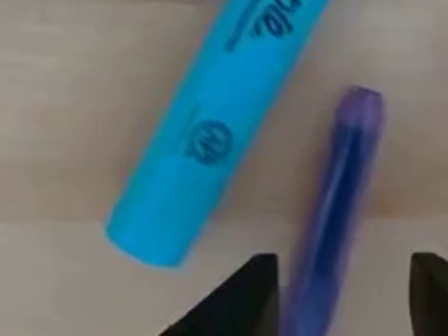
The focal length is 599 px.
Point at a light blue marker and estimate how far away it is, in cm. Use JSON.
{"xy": [263, 37], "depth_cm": 11.4}
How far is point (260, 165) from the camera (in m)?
0.137
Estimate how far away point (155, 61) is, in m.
0.129
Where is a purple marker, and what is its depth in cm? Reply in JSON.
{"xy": [336, 194], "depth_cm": 13.6}
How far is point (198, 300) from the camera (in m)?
0.144
